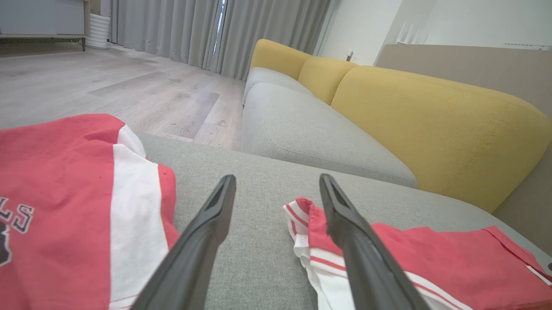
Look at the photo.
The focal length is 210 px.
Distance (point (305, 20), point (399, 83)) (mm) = 2784
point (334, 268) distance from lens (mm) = 170
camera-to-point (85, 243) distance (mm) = 131
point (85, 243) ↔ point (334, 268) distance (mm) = 178
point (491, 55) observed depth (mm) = 869
